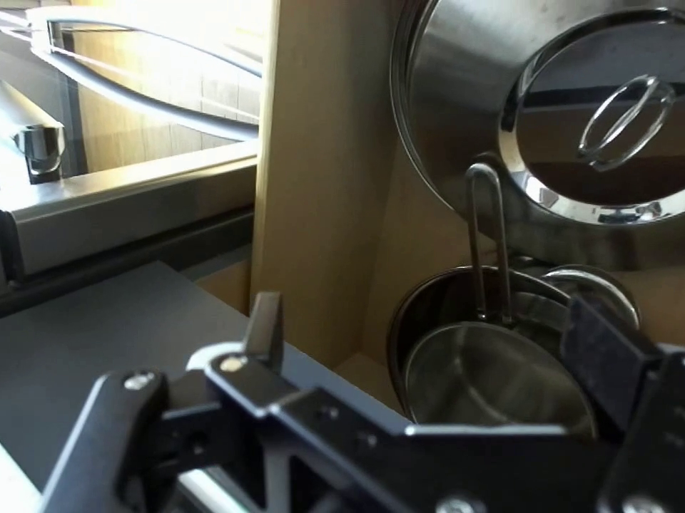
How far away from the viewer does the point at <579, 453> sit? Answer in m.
0.092
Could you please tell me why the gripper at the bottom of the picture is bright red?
The gripper is actually mostly black rather than bright red.
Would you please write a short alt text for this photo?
A black robotic gripper reaches towards metal cookware stored in a wooden compartment.
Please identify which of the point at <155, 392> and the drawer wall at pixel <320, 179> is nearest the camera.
point at <155, 392>
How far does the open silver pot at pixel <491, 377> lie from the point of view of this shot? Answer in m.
0.485
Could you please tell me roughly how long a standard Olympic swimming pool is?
A standard Olympic swimming pool is 50 metres long.
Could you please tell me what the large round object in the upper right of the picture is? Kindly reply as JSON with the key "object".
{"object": "pot lid"}
